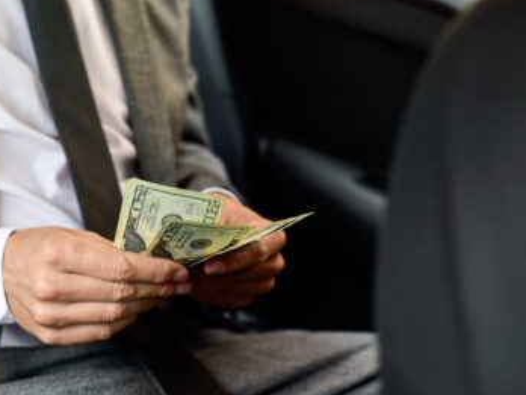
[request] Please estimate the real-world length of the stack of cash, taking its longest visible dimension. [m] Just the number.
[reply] 0.17
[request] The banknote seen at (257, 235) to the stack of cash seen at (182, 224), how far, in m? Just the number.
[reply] 0.07
